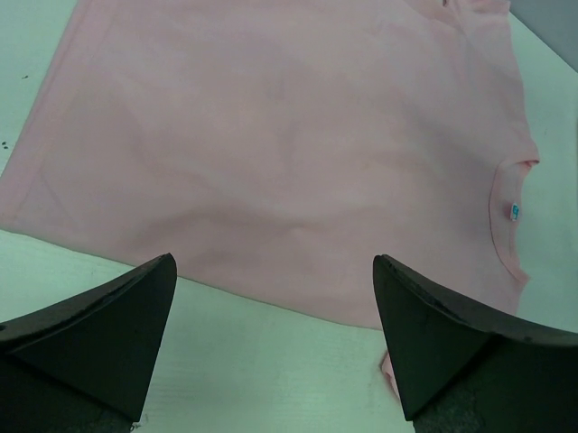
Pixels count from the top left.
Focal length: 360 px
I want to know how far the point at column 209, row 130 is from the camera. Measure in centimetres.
30.3
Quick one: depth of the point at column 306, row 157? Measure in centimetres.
34.6
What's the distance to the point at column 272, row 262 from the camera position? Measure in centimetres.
31.6
